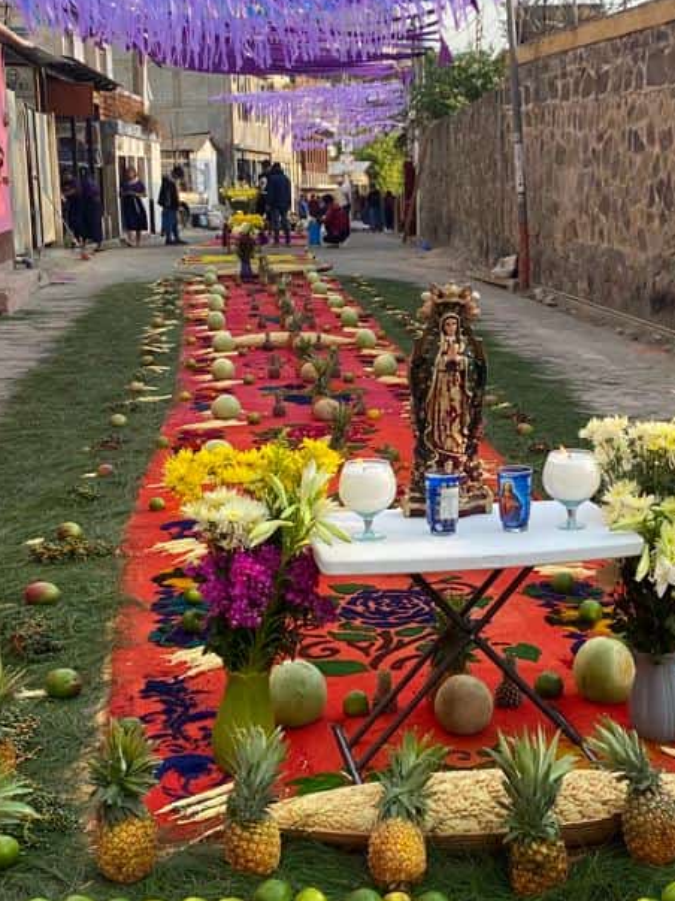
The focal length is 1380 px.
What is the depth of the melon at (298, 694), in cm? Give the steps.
Opposite edges: (297, 659), (297, 729)
Actual size ≈ 24.3 cm
Apparent size = 729 − 659 = 70 px
Distance from the camera = focal length × actual size / apparent size = 1380 × 24.3 / 70 = 479.1 cm
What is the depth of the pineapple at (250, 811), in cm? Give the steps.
Opposite edges: (257, 727), (251, 875)
Actual size ≈ 39.5 cm
Apparent size = √((257 − 251)² + (875 − 727)²) = 148 px
Distance from the camera = focal length × actual size / apparent size = 1380 × 39.5 / 148 = 368.3 cm
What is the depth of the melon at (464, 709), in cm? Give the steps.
Opposite edges: (464, 673), (464, 737)
Actual size ≈ 21.9 cm
Apparent size = 737 − 673 = 64 px
Distance from the camera = focal length × actual size / apparent size = 1380 × 21.9 / 64 = 472.2 cm
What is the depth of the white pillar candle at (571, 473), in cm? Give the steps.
Opposite edges: (541, 476), (601, 476)
Actual size ≈ 19.2 cm
Apparent size = 601 − 541 = 60 px
Distance from the camera = focal length × actual size / apparent size = 1380 × 19.2 / 60 = 441.6 cm
